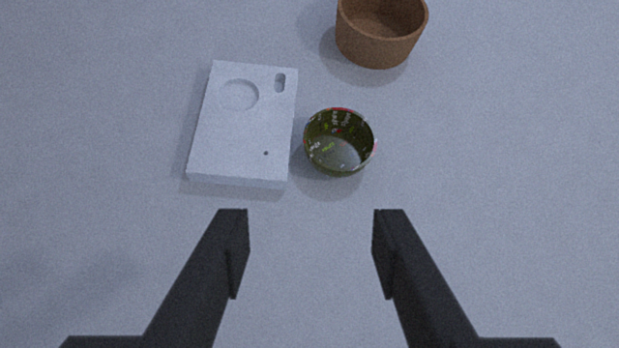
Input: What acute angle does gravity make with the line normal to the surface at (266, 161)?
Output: 0°
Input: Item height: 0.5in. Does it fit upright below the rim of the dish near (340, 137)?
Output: yes
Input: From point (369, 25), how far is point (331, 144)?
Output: 6.7in
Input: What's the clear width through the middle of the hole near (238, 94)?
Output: 1.6in
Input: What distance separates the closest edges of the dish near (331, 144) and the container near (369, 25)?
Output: 3.1in
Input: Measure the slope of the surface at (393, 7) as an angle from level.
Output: 84°
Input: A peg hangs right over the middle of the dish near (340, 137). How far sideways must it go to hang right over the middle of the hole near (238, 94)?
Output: 4.2in
